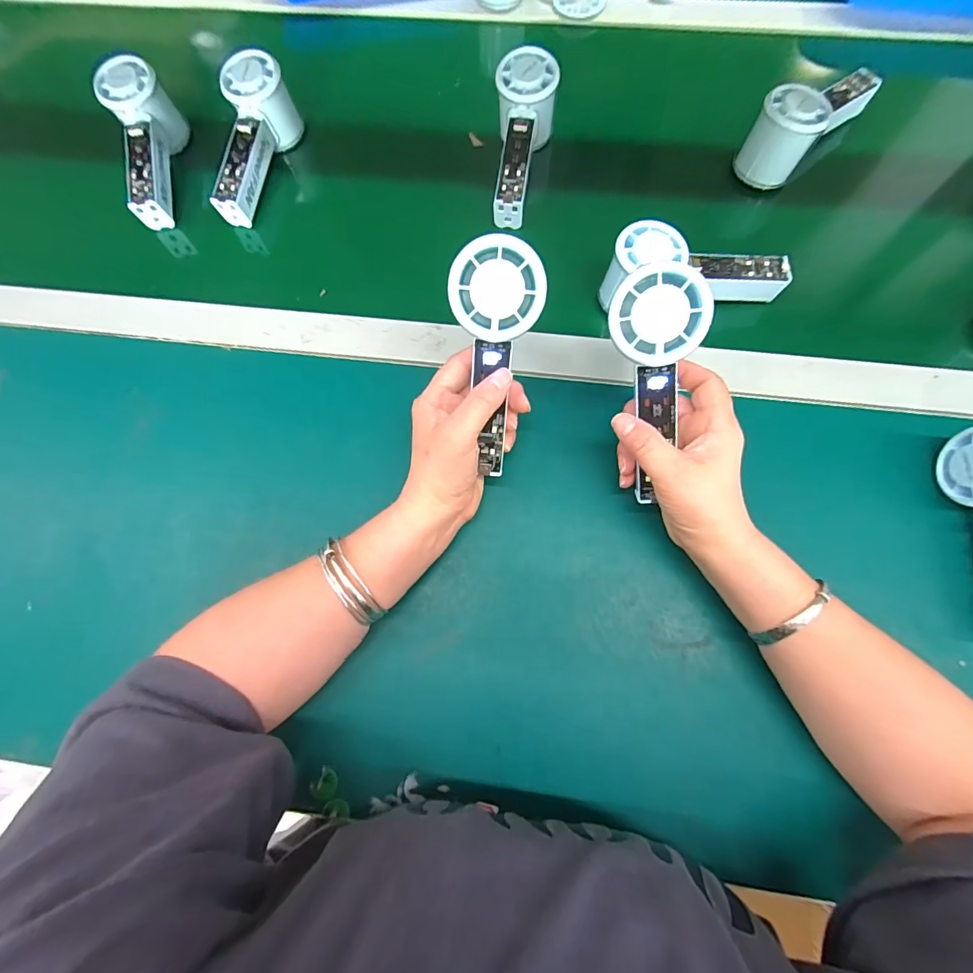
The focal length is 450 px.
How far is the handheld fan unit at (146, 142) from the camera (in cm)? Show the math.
Edge pixels: (121, 54), (173, 229)
True size ≈ 18.4 cm
Size in pixels = sqrt((173 - 121)^2 + (229 - 54)^2) = 183 px
Depth = focal length * true size / size in pixels = 450 * 18.4 / 183 = 45.2 cm
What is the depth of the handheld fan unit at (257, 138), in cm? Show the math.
Edge pixels: (262, 50), (249, 229)
True size ≈ 17.9 cm
Size in pixels = sqrt((262 - 249)^2 + (229 - 50)^2) = 179 px
Depth = focal length * true size / size in pixels = 450 * 17.9 / 179 = 45.0 cm
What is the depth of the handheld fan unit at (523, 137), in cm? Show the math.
Edge pixels: (522, 45), (520, 227)
True size ≈ 17.5 cm
Size in pixels = sqrt((522 - 520)^2 + (227 - 45)^2) = 182 px
Depth = focal length * true size / size in pixels = 450 * 17.5 / 182 = 43.3 cm
